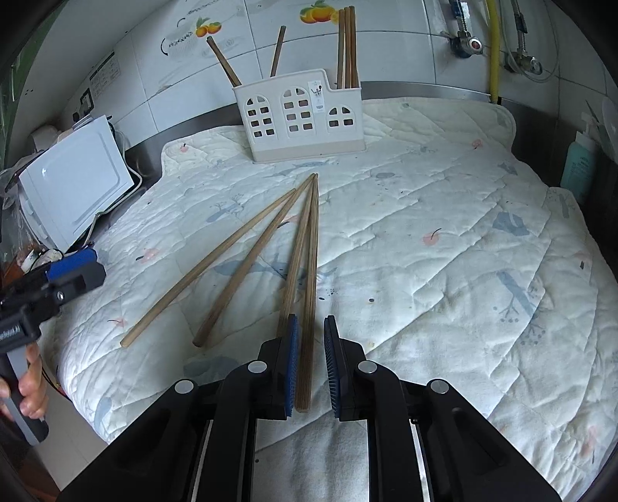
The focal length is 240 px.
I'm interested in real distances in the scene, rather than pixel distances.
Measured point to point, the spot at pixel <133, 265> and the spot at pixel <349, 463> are 0.283 m apart.
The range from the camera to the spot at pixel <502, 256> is 0.142 m.
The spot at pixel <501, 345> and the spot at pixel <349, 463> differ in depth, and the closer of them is the spot at pixel <349, 463>.
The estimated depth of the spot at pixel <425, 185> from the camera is 0.237 m.
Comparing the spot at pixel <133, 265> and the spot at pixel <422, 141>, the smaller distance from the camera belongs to the spot at pixel <133, 265>.
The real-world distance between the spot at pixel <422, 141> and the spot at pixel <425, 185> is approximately 0.181 m.
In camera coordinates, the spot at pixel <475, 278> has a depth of 0.136 m.
